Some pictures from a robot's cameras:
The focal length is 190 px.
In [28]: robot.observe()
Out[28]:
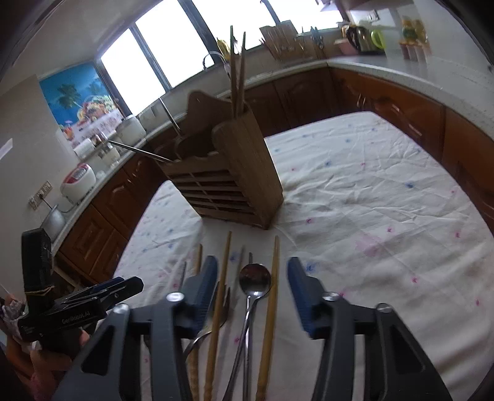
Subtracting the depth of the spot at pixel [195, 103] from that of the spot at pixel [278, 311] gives -5.9 cm.
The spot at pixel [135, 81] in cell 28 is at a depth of 154.0 cm.
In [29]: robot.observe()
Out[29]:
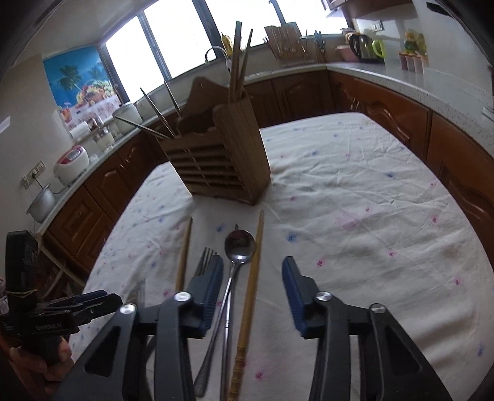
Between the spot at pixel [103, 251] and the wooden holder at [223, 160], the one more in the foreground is the wooden holder at [223, 160].
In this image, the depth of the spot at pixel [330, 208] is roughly 21.3 cm.
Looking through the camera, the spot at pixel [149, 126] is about 126.0 cm away.
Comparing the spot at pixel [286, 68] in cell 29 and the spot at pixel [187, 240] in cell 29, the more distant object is the spot at pixel [286, 68] in cell 29.
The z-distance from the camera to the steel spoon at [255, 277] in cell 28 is 18.2 cm.
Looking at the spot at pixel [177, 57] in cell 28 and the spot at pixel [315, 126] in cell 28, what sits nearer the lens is the spot at pixel [315, 126] in cell 28.
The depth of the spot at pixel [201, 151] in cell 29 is 23.7 cm.
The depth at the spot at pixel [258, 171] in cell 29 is 26.0 cm.
